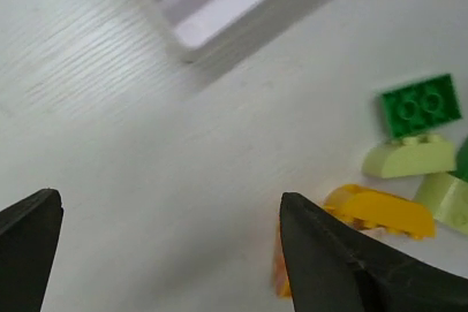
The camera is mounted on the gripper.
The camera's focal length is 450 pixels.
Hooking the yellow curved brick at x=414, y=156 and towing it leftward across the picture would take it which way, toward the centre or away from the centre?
toward the centre
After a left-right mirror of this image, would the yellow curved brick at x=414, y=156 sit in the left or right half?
left
